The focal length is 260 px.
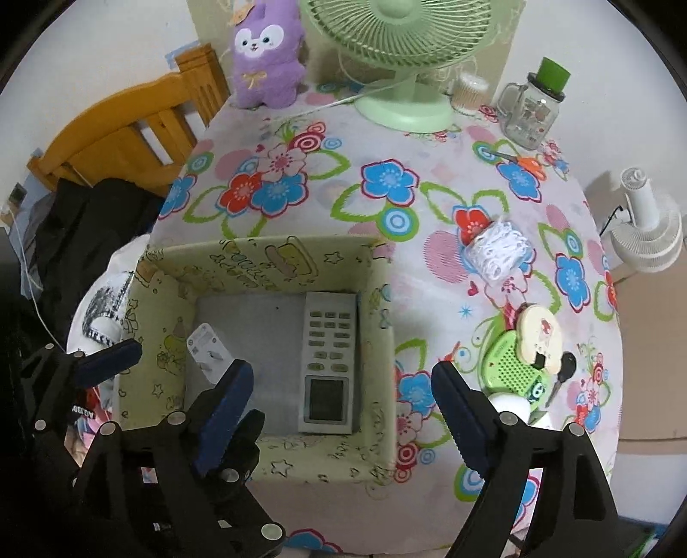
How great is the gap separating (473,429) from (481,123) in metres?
0.504

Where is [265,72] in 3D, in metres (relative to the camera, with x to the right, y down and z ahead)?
(-0.124, -0.362, 0.306)

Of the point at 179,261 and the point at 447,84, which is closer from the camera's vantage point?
the point at 179,261

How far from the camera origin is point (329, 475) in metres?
0.122

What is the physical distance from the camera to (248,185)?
1.026ft

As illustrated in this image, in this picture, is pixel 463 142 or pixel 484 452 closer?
pixel 484 452

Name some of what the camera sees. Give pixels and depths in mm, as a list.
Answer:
- box (326, 468): 127 mm
- green round gadget (513, 365): 223 mm
- charger (208, 347): 182 mm
- remote control (328, 365): 211 mm

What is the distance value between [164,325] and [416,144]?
389 millimetres

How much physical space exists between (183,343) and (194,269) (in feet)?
0.261

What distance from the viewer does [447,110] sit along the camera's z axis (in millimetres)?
344

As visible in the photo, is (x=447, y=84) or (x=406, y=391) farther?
(x=447, y=84)

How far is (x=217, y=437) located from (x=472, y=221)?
12.78 inches

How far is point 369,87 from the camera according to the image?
35.9 centimetres

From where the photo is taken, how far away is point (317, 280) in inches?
8.40

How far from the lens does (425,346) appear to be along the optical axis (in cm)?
24.1

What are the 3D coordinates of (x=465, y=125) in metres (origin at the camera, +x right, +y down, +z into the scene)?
(0.217, -0.295, 0.355)

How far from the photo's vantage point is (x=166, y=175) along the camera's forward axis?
2.026 feet

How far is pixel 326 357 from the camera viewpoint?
0.213 meters
